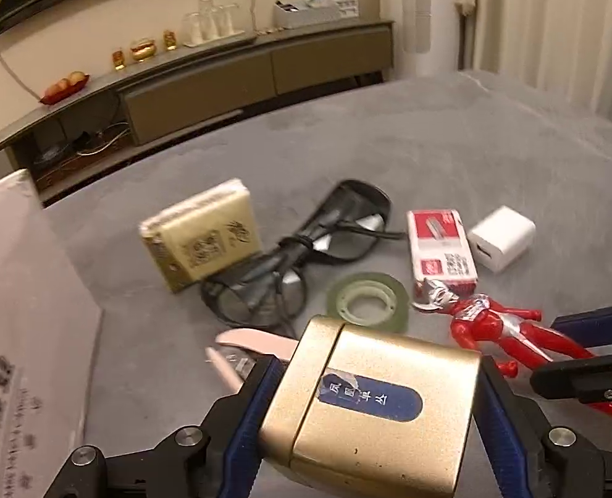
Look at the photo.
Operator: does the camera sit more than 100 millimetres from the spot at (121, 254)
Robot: yes
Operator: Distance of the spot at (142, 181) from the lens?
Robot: 40.7 centimetres
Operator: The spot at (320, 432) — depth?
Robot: 8.3 centimetres
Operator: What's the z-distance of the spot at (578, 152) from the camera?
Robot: 33.5 centimetres
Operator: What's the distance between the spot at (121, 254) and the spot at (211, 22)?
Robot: 139.0 centimetres
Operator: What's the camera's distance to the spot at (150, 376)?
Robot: 20.6 centimetres
